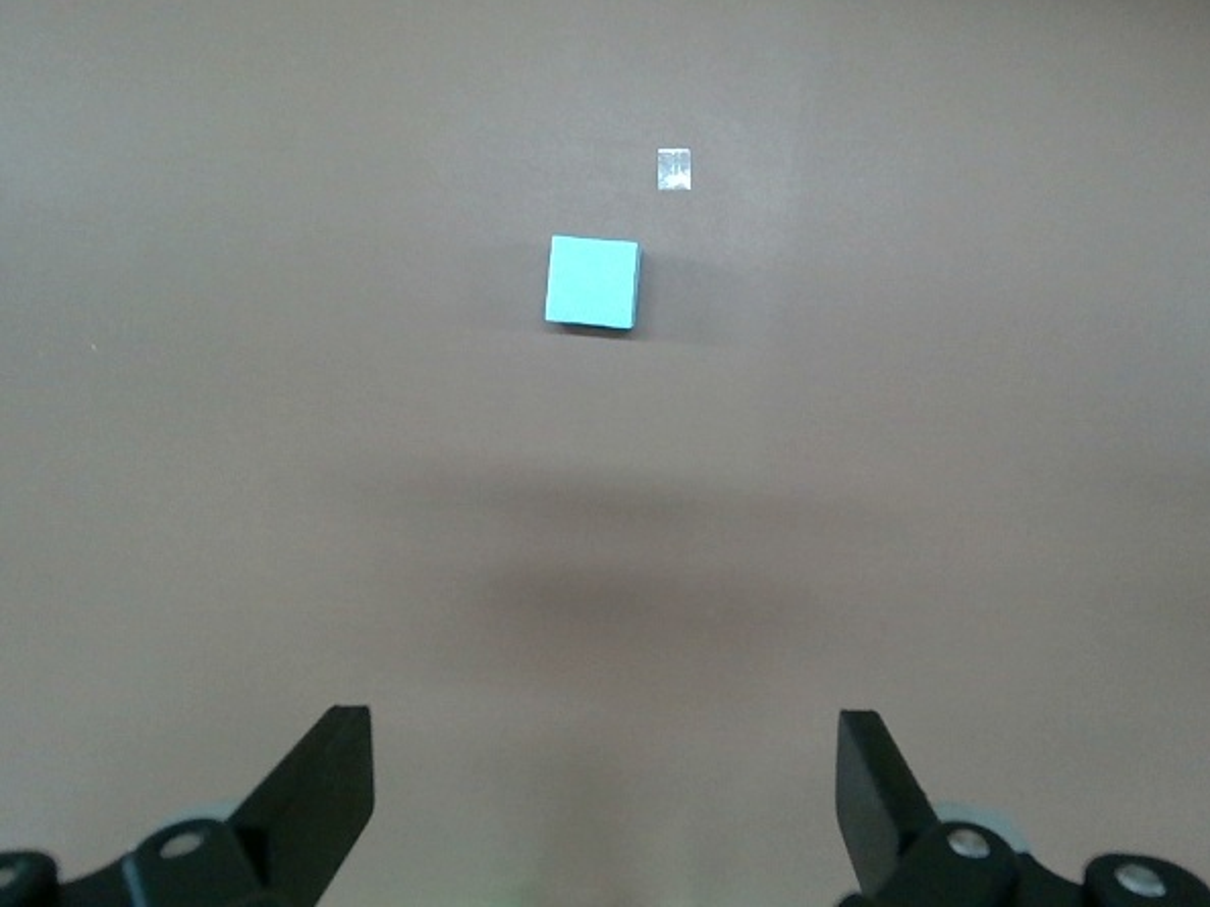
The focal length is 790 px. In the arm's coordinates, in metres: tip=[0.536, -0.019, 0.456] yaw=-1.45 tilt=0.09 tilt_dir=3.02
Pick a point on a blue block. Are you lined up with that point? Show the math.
Blue block: at (591, 274)
Going straight down, the gripper lands at: (658, 401)
Gap right in the picture ~ -0.043 m
Gap up in the picture ~ 0.098 m
Picture right, in the arm's axes = (cos(yaw), sin(yaw)) = (cos(-1.45), sin(-1.45)) = (0.121, -0.993)
Picture up, in the arm's axes = (-sin(yaw), cos(yaw)) = (0.993, 0.121)
Move = gap right * picture right + gap up * picture up = -0.043 * (0.121, -0.993) + 0.098 * (0.993, 0.121) = (0.092, 0.055) m
Goal = tip + move = (0.536, -0.019) + (0.092, 0.055) = (0.628, 0.036) m
Length of the move = sqrt(0.092**2 + 0.055**2) = 0.107 m
Lined up (within 0.02 m)? 0.107 >= 0.02, so no
